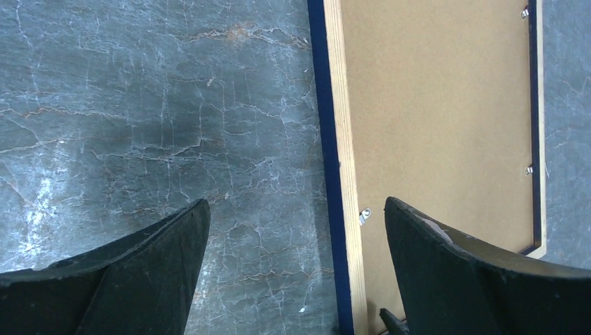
[INFO] depth reading for the point at [94, 146]: 15.6 centimeters
[INFO] the point at [175, 132] or the point at [426, 120] in front: the point at [175, 132]
[INFO] the point at [75, 188] depth estimate: 15.2 centimeters
[INFO] depth at the point at [127, 158]: 16.4 centimeters
[INFO] real distance the point at [94, 146] to the point at [75, 188]: 2.3 centimeters
[INFO] the point at [67, 72] distance to camera: 14.9 centimeters
